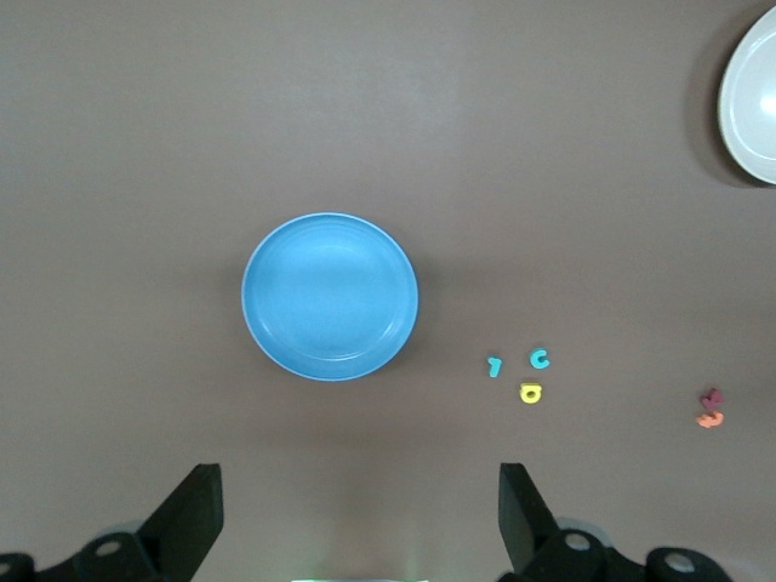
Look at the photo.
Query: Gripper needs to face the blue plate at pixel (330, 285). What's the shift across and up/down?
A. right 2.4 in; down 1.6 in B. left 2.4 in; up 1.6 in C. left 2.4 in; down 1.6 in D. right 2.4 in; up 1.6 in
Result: B
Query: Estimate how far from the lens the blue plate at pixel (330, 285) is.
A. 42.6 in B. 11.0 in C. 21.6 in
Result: C
